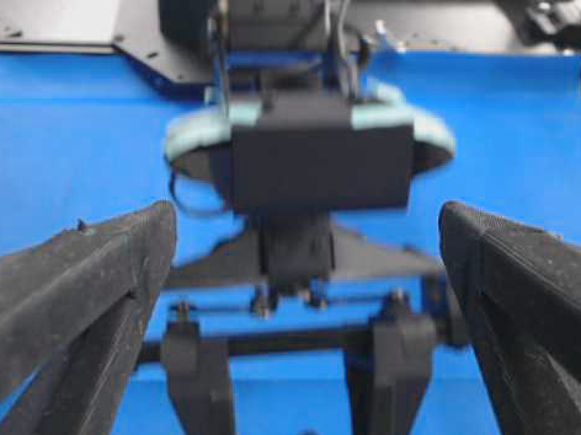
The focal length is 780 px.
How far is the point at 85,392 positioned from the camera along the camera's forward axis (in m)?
0.131

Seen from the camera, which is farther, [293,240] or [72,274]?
[293,240]

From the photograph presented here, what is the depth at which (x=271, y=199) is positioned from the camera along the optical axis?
11.18 inches

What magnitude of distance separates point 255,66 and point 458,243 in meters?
0.181

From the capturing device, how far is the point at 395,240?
0.542 meters

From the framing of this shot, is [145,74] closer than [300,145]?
No

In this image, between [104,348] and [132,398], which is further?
[132,398]

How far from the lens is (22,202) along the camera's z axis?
54.8cm

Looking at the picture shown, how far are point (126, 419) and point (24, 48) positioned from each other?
14.87 inches

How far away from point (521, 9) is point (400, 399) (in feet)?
1.982

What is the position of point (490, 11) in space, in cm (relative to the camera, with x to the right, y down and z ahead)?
(20.3, -20.9, 78.8)

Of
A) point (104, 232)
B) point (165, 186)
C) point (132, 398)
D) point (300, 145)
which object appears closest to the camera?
point (104, 232)

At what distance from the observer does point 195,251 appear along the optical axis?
1.717 ft

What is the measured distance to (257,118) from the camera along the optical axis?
10.93 inches

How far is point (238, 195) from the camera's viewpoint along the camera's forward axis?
282 mm

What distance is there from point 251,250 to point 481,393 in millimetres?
213

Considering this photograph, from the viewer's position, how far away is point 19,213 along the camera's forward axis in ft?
1.769

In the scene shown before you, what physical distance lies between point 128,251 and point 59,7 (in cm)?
67.0

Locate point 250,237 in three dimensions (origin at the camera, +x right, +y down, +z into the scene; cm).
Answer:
(-1.6, 0.8, 31.3)

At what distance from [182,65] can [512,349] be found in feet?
1.771

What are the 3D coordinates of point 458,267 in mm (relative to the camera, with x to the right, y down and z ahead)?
(32, 10, 151)

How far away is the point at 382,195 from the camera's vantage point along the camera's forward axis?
285mm

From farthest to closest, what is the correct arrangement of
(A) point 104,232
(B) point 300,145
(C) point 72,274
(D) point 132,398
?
(D) point 132,398, (B) point 300,145, (A) point 104,232, (C) point 72,274
